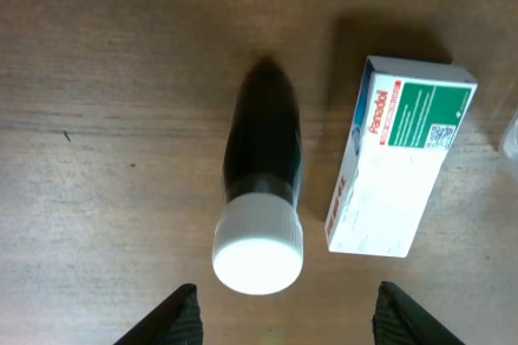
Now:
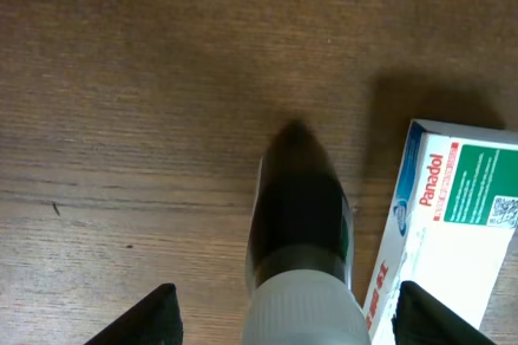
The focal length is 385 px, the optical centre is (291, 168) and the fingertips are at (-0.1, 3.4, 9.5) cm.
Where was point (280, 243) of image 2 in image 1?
[245, 171]
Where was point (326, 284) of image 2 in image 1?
[276, 204]
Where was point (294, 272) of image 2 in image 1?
[253, 194]
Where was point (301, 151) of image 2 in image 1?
[265, 91]
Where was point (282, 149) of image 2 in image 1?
[250, 88]
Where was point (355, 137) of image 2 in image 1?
[319, 71]
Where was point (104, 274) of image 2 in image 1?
[114, 188]
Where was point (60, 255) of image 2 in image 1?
[76, 174]
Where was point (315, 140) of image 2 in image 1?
[283, 75]
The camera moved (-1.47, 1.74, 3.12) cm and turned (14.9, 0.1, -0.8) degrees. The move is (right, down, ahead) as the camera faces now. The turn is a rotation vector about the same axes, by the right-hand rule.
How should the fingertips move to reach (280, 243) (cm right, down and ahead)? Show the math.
In image 1: (245, 171)
Lens distortion: small
Corrected for the turn = (245, 171) rotated by (-14.9, -0.1, 0.8) degrees = (242, 273)
Disparity in x = 242 - 280 = -38 px
Pixels from centre = 242 - 291 = -49 px
Depth = (focal length * move right - pixels from centre * move ahead) / disparity = (385 * (-1.47) - (-49) * 3.12) / (-38) = (-565.95 - (-152.88)) / (-38) = -413.07 / (-38) = 10.9 cm
Right of the camera = (x - centre x) * depth / focal length = (280 - 291) * 10.9 / 385 = -0.3 cm
Down from the camera = (y - centre y) * depth / focal length = (243 - 168) * 10.9 / 385 = 2.1 cm
Offset = (right, down, depth) - fingertips = (-0.3, 2.1, 10.9) - (-0.1, 3.4, 9.5) = (-0.2, -1.3, 1.4) cm
Between the fingers? no
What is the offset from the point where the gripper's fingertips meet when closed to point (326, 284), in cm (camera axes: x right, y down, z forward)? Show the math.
In image 1: (276, 204)
Lens distortion: small
Corrected for the turn = (276, 204) rotated by (-14.9, -0.1, 0.8) degrees = (273, 310)
Disparity in x = 273 - 326 = -53 px
Pixels from centre = 273 - 291 = -18 px
Depth = (focal length * move right - pixels from centre * move ahead) / disparity = (385 * (-1.47) - (-18) * 3.12) / (-53) = (-565.95 - (-56.16)) / (-53) = -509.79 / (-53) = 9.6 cm
Right of the camera = (x - centre x) * depth / focal length = (326 - 291) * 9.6 / 385 = 0.9 cm
Down from the camera = (y - centre y) * depth / focal length = (284 - 168) * 9.6 / 385 = 2.9 cm
Offset = (right, down, depth) - fingertips = (0.9, 2.9, 9.6) - (-0.1, 3.4, 9.5) = (1.0, -0.5, 0.1) cm
Between the fingers? yes
